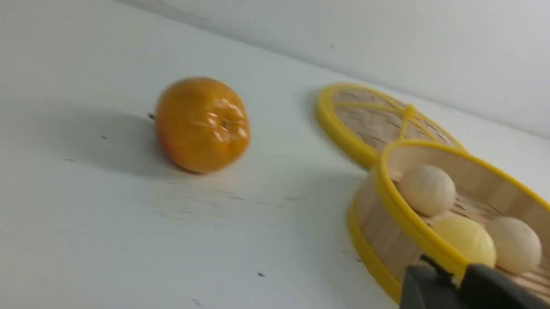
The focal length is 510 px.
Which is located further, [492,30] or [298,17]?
[492,30]

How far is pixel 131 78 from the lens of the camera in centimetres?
53.5

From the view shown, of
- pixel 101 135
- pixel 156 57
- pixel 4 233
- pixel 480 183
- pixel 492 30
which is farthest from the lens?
pixel 492 30

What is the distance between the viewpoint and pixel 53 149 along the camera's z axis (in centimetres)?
39.2

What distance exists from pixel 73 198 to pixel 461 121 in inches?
27.09

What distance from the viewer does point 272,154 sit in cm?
52.4

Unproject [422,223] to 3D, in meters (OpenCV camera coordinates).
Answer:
(0.113, 0.053, 0.394)

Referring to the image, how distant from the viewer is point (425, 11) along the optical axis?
792 mm

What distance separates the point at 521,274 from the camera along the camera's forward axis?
466mm

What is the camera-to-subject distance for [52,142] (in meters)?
0.40

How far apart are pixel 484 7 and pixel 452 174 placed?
1.217 feet

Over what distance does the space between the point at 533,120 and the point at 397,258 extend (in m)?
0.67

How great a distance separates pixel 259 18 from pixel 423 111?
30.4cm

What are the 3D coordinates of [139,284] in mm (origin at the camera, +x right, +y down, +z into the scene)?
(-87, 84, 319)

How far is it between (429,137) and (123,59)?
1.254ft

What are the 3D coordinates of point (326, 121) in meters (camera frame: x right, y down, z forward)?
(0.062, -0.039, 0.621)

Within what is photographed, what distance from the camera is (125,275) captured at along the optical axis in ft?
1.05

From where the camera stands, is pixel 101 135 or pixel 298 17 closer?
pixel 101 135

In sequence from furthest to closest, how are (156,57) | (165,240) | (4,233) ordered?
(156,57), (165,240), (4,233)

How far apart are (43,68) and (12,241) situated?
231mm

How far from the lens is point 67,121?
0.43m

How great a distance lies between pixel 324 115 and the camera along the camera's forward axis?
2.050 ft

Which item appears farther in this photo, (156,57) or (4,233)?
(156,57)
